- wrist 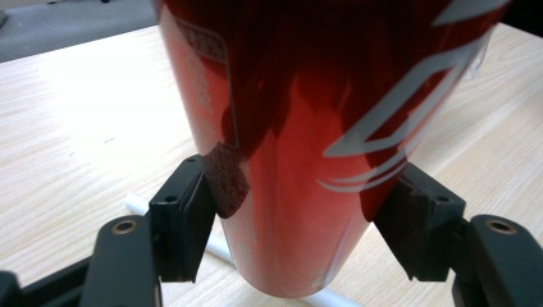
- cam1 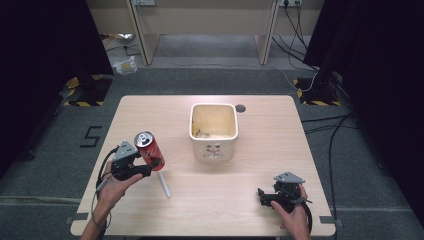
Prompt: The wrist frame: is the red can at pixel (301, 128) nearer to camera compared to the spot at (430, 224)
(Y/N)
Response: Y.

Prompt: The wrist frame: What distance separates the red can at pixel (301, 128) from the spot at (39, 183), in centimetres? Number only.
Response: 26.5

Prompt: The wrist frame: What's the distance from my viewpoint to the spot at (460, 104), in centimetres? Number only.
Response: 31.7

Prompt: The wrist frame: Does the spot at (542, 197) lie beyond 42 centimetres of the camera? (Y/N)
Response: N.

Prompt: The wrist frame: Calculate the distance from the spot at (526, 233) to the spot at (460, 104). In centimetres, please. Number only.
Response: 31.4

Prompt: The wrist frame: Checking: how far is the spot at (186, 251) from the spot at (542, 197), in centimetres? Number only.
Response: 30.5

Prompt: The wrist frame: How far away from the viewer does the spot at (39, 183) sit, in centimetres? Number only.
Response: 22.6

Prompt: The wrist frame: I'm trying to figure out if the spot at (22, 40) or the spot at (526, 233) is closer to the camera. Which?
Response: spot at (526, 233)

